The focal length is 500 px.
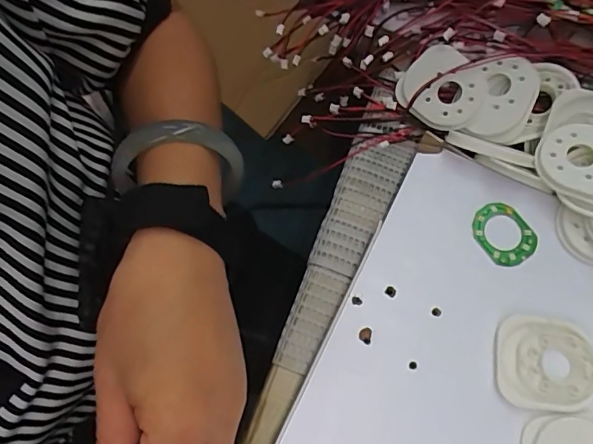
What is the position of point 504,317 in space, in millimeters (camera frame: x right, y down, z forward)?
(118, 55, 285)

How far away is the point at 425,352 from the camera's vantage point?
281mm

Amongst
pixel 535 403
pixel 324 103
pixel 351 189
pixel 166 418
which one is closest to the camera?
pixel 166 418

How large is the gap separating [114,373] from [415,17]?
29.3 cm

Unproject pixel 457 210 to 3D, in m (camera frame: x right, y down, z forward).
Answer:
(0.098, -0.007, 0.304)

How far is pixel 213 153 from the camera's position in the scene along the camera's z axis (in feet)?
0.897

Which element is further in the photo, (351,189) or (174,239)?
(351,189)

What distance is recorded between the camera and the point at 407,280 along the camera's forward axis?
11.57 inches

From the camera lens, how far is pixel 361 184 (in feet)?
1.102

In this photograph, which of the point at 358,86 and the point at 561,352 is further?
the point at 358,86

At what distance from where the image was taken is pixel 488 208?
0.997 feet

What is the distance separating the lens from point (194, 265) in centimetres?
22.4

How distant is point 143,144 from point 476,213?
0.199 metres

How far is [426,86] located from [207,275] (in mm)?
200

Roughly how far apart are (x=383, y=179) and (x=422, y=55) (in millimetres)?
90

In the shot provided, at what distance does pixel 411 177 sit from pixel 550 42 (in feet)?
0.411

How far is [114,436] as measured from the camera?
0.215m

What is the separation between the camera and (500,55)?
32.6cm

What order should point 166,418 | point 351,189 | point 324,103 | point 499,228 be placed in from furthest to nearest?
point 324,103, point 351,189, point 499,228, point 166,418

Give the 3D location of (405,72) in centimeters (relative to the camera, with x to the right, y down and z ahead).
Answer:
(7.5, -10.3, 34.3)

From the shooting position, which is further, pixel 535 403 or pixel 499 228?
pixel 499 228

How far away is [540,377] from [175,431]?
201mm

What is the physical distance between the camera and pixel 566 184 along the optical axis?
29.0cm
